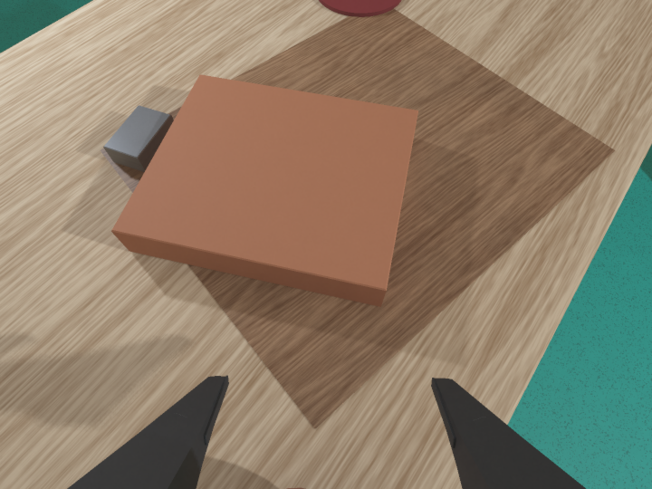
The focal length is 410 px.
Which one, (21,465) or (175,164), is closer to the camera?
(21,465)

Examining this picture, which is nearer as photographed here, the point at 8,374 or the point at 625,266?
the point at 8,374

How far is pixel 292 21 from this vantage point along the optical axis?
0.412 meters

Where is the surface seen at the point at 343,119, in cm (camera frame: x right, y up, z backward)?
(1.3, 9.4, -30.7)

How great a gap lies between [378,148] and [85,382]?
9.50 inches

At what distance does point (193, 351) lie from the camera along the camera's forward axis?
253mm

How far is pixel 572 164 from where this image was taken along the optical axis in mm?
323

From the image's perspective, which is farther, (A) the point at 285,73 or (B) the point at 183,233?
(A) the point at 285,73

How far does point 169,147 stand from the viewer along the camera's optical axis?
294 mm

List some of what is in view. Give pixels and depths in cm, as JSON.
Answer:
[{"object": "block", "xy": [139, 138], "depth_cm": 31.2}, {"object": "box", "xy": [276, 188], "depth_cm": 27.6}]

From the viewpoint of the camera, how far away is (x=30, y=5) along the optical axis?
1.846 meters

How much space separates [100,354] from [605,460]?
116.9cm

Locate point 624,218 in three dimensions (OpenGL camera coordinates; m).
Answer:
(0.947, 0.082, -1.297)

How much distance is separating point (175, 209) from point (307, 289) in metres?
0.101

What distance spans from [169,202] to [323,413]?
165 millimetres

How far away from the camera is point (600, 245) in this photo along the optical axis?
125.1 centimetres

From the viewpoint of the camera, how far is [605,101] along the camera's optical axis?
356 mm

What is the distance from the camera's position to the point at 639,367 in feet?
3.533
